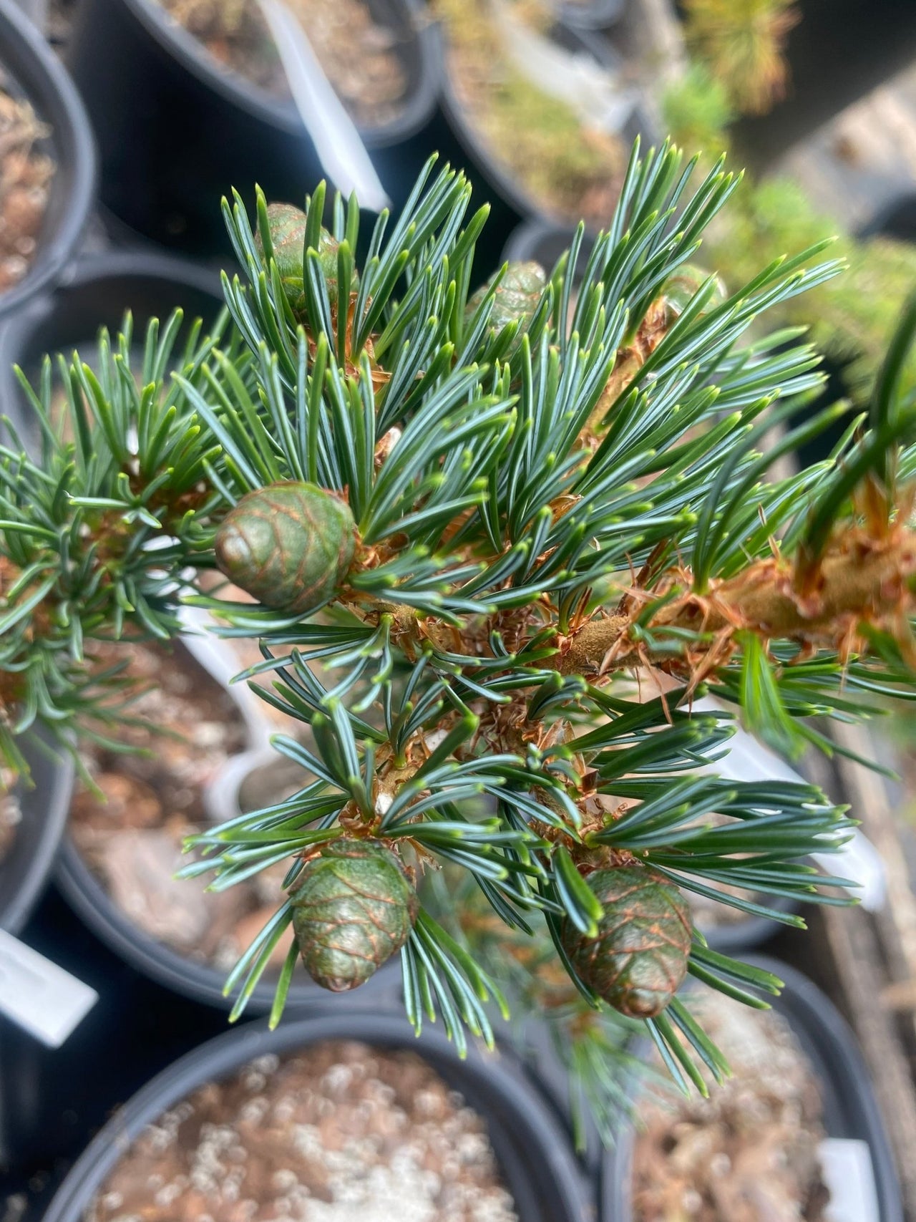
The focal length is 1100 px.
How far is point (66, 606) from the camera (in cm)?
30.3
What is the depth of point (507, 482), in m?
0.235
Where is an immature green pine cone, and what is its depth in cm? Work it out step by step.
Location: (352, 912)
Edges: (331, 991), (370, 843)
Span in the image = sqrt((370 - 331)^2 + (991 - 843)^2) = 153 px
Real span ≈ 3.0 cm
Distance from the camera = focal length * real span / span in the image = 1100 * 3.0 / 153 = 21.6 cm
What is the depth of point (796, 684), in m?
0.227
